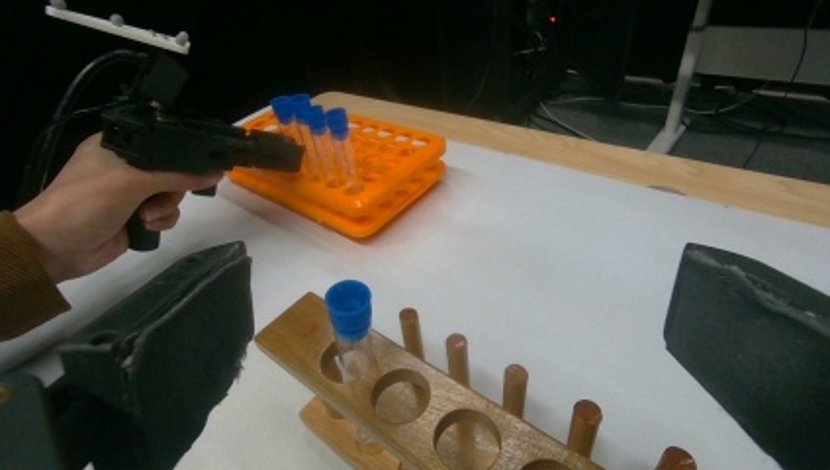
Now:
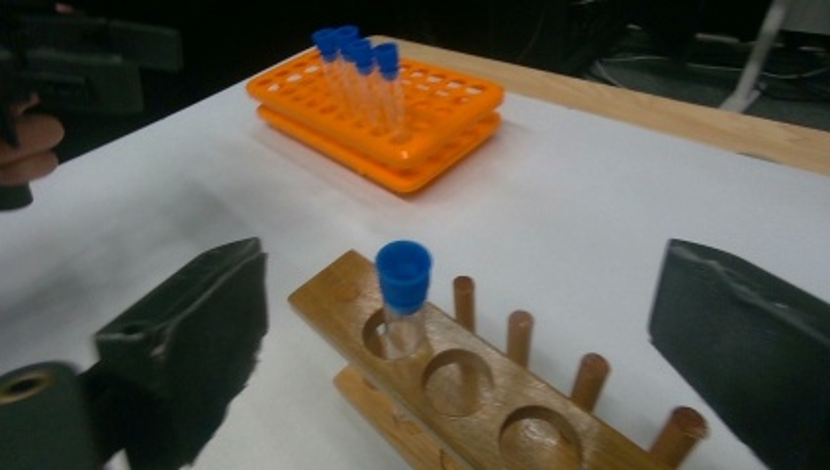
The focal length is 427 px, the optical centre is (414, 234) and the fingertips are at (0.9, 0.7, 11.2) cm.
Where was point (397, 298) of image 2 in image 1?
[344, 328]
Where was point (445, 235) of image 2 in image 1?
[397, 274]
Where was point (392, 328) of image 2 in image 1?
[345, 356]
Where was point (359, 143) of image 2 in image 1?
[316, 195]
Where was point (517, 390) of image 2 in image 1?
[449, 398]
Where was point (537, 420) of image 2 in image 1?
[467, 421]
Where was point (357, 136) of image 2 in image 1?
[314, 188]
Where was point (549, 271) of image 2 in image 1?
[489, 300]
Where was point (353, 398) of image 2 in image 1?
[318, 428]
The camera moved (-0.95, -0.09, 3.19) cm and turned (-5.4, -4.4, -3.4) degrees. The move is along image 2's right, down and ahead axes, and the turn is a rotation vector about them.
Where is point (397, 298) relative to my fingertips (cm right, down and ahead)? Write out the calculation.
Match in image 1: (344, 328)
Lens distortion: small
Without the rotation = (344, 328) rotated by (5.4, 4.4, 3.4) degrees = (374, 283)
Disparity in x = 374 − 397 = -23 px
Pixels from centre = 374 − 414 = -40 px
Depth = (focal length × move right − pixels from centre × move ahead) / disparity = (427 × (-0.95) − (-40) × 3.19) / (-23) = (-405.65 − (-127.6)) / (-23) = -278.05 / (-23) = 12.1 cm
Right of the camera = (x − centre x) × depth / focal length = (397 − 414) × 12.1 / 427 = -0.5 cm
Down from the camera = (y − centre y) × depth / focal length = (298 − 234) × 12.1 / 427 = 1.8 cm
Offset = (right, down, depth) − fingertips = (-0.5, 1.8, 12.1) − (0.9, 0.7, 11.2) = (-1.4, 1.1, 0.9) cm
If I closed now, would that point be between the fingertips? maybe
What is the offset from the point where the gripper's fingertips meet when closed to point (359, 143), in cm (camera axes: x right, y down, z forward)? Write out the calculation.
Match in image 1: (316, 195)
Lens distortion: small
Without the rotation = (316, 195) rotated by (5.4, 4.4, 3.4) degrees = (353, 150)
Disparity in y = 150 − 143 = 7 px, too small to triangulate
Estimated depth ≈ 33.0 cm
Right of the camera = (x − centre x) × depth / focal length = (359 − 414) × 33.0 / 427 = -4.3 cm
Down from the camera = (y − centre y) × depth / focal length = (143 − 234) × 33.0 / 427 = -7.0 cm
Offset = (right, down, depth) − fingertips = (-4.3, -7.0, 33.0) − (0.9, 0.7, 11.2) = (-5.2, -7.7, 21.8) cm
If I closed now, would that point be between the fingertips? no
